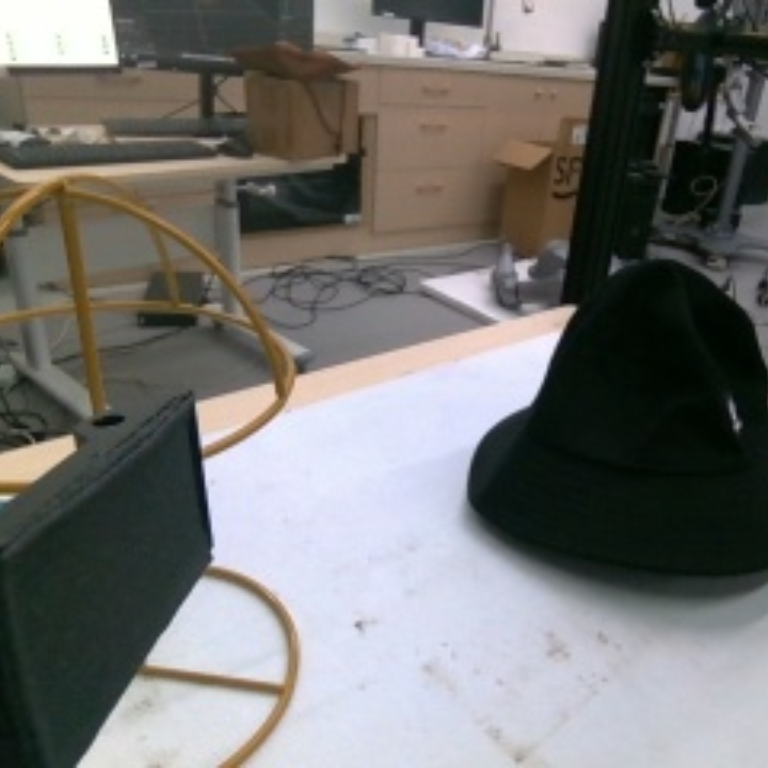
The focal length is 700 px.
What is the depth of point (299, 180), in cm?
276.6
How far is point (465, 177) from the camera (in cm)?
322.9
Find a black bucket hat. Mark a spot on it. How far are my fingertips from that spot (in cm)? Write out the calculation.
Where the fingertips would meet: pixel (526, 429), depth ~ 11.4 cm
Black bucket hat: pixel (635, 472), depth ~ 47.5 cm
Ahead = object depth - fingertip depth = 47.5 - 11.4 = 36.1 cm
Right of the fingertips ~ 10.5 cm
Down from the fingertips ~ 5.3 cm
Total distance = sqrt(ahead**2 + right**2 + down**2) = sqrt(36.1**2 + 10.5**2 + 5.3**2) = 38.0 cm
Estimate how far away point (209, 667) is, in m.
0.376
